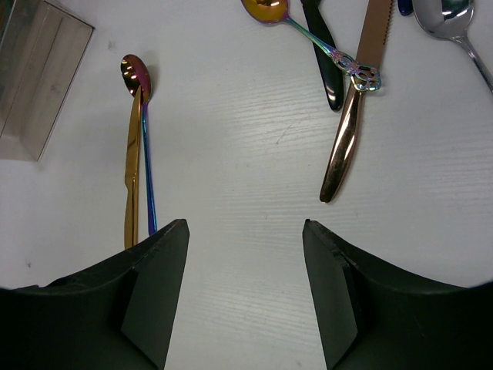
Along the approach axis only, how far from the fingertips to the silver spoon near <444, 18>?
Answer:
~5.5 inches.
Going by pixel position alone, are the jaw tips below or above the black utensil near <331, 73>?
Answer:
Below.
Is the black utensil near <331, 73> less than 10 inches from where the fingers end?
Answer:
Yes.
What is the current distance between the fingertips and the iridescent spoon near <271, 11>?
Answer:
~8.4 inches.
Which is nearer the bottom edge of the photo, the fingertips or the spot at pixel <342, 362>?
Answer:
The spot at pixel <342, 362>.
